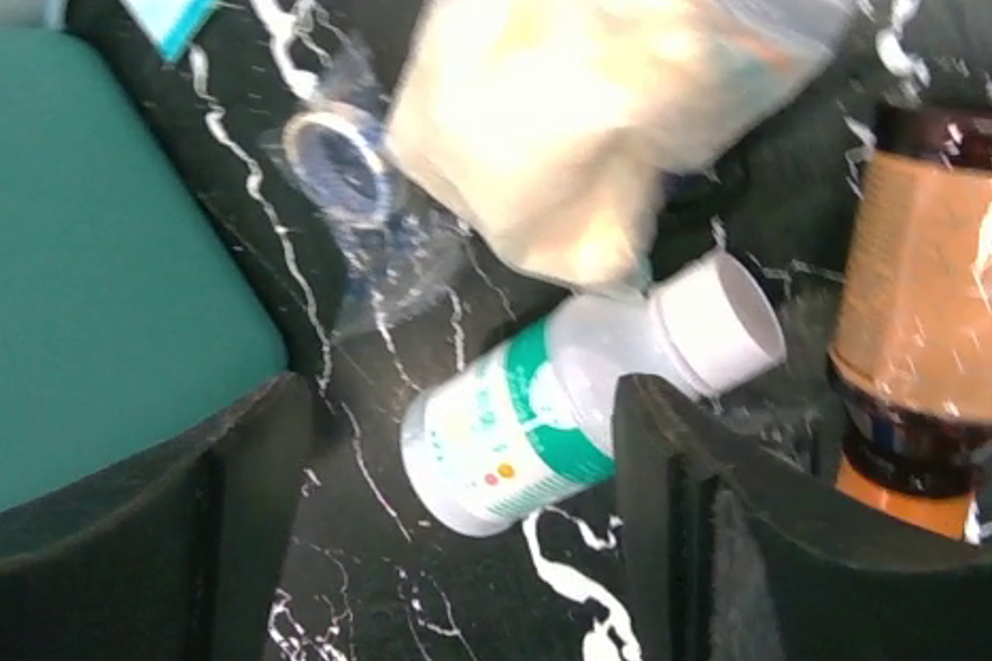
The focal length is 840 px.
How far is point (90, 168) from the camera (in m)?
0.25
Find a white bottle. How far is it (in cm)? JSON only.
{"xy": [510, 436], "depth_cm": 20.6}
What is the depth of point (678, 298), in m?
0.19
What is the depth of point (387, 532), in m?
0.29
